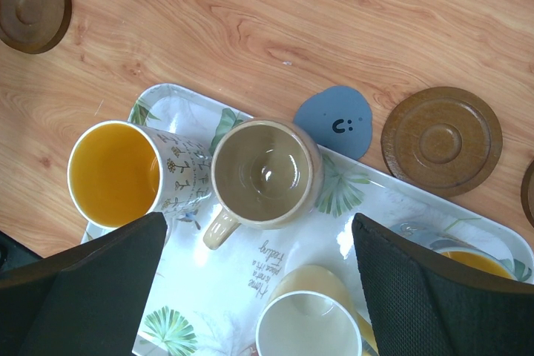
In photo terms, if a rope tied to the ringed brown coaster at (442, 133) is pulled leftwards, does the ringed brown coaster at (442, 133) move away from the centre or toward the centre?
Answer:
toward the centre
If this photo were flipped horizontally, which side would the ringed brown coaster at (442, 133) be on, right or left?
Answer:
left
